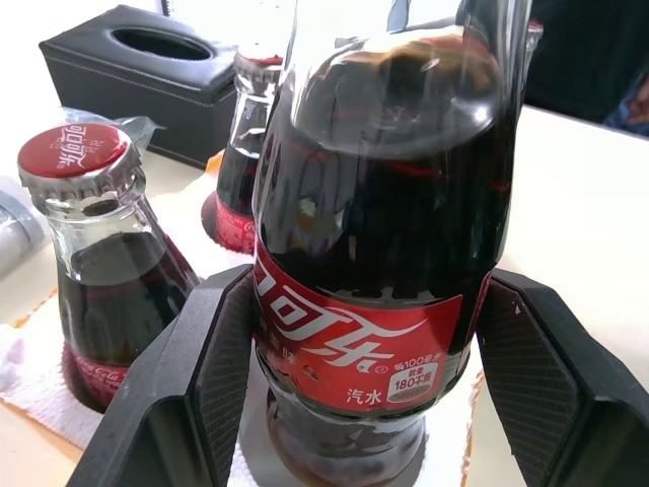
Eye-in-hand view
deeper object, the spot at pixel [121, 138] vs the spot at pixel [229, 291]: The spot at pixel [121, 138].
the spot at pixel [371, 229] camera depth: 66 millimetres.
measured distance the spot at pixel [291, 209] to the spot at pixel [121, 138]: 64 millimetres.
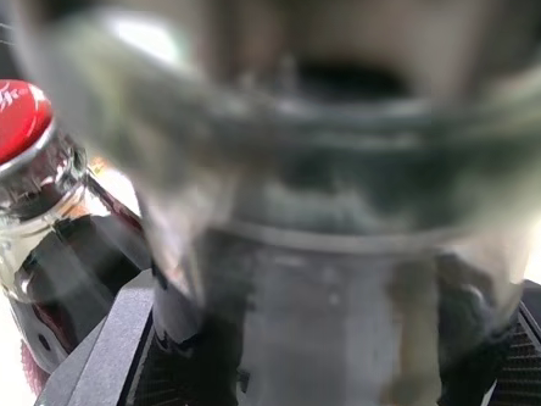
deeper object, the spot at pixel [274, 389] vs the spot at pixel [27, 29]: The spot at pixel [27, 29].
the spot at pixel [37, 266] camera depth: 92 millimetres.
measured distance the spot at pixel [480, 3] to the spot at pixel [522, 338]: 47 millimetres.
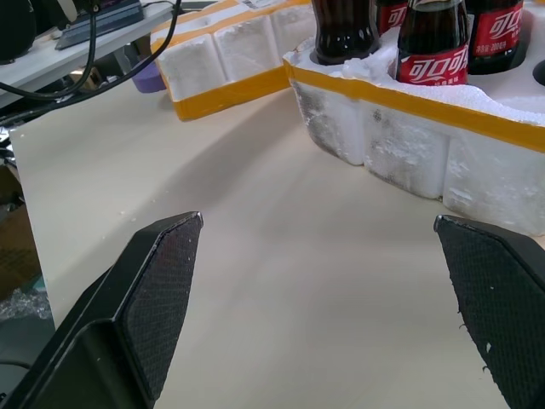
deeper object, the spot at pixel [377, 56] vs the spot at pixel [180, 313]: The spot at pixel [377, 56].
the spot at pixel [131, 388] camera depth: 64 millimetres.
measured distance the spot at pixel [180, 313] to the spot at pixel [176, 291]: 7 millimetres.
